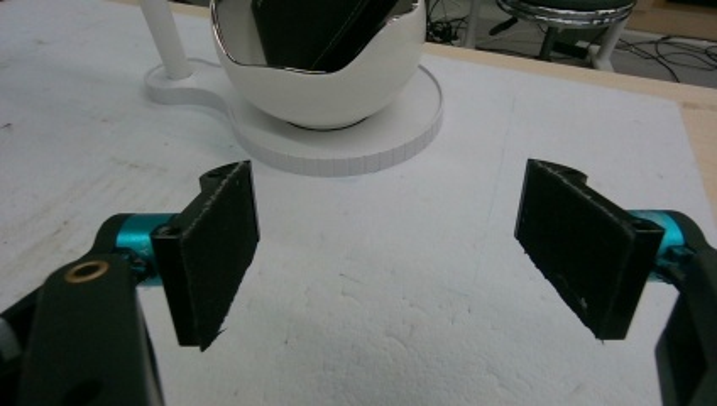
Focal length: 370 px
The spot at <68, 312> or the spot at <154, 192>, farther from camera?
The spot at <154, 192>
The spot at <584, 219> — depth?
0.084 m
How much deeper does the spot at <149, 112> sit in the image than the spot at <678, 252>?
0.226 m
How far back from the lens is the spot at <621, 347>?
0.163 m
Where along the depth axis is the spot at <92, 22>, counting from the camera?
0.442 m
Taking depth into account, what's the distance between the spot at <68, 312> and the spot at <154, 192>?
0.198 m
